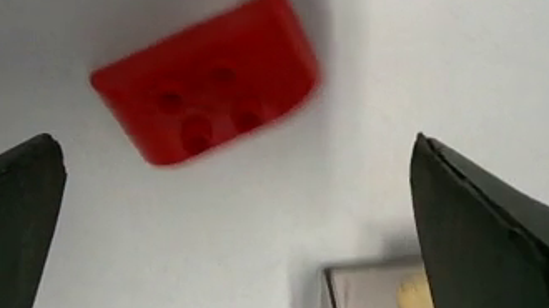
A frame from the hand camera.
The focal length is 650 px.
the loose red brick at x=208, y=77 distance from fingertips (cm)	3.6
